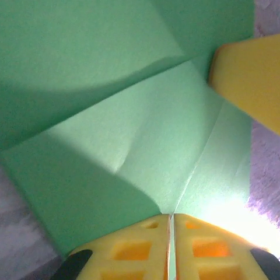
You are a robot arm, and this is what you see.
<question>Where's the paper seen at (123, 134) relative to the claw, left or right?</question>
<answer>left</answer>
